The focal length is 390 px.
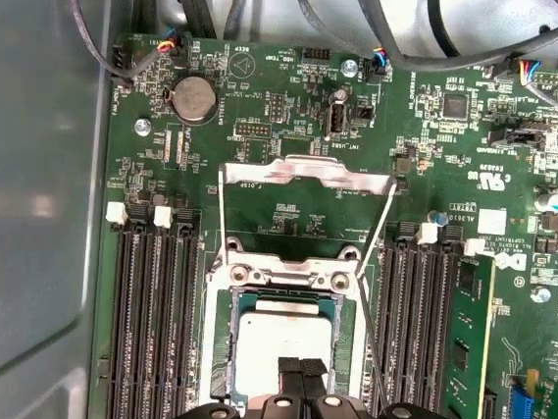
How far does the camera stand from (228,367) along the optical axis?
0.182 meters

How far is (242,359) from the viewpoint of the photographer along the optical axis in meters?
0.176

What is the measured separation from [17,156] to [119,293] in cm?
8.1

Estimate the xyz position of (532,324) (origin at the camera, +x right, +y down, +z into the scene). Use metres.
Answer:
(0.122, 0.055, 0.187)

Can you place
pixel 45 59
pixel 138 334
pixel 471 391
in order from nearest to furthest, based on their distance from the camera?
pixel 45 59
pixel 471 391
pixel 138 334

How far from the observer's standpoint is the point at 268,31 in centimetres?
19.7

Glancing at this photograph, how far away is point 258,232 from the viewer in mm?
183

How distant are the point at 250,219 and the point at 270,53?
7.9cm

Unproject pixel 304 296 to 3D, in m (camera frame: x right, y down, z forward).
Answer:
(0.012, 0.040, 0.179)

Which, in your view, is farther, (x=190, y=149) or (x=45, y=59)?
(x=190, y=149)

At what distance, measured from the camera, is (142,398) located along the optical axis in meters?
0.182

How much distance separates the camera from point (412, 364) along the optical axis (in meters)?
0.183

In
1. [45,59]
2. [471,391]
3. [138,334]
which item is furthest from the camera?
[138,334]

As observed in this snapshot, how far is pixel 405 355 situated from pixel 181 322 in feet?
0.349

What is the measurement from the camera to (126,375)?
0.594ft

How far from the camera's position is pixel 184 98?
17.6 cm

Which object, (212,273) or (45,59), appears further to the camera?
(212,273)

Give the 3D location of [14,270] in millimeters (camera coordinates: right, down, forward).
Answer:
(-87, 20, 125)

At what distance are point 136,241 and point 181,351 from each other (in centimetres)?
5.6

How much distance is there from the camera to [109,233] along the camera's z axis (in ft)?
0.593

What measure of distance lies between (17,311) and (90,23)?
11.8cm
